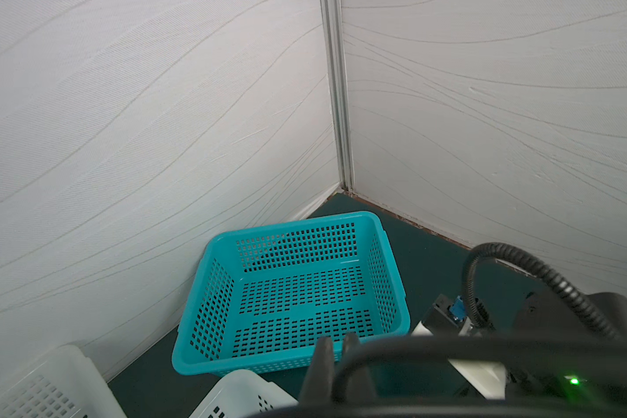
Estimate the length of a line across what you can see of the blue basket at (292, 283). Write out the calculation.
Real size ≈ 35.7 cm
Opposite edges: (183, 312), (400, 277)
Apparent size = √((400 − 183)² + (312 − 277)²) = 220 px
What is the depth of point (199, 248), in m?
0.59
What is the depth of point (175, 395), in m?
0.49
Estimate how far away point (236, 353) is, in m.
0.53
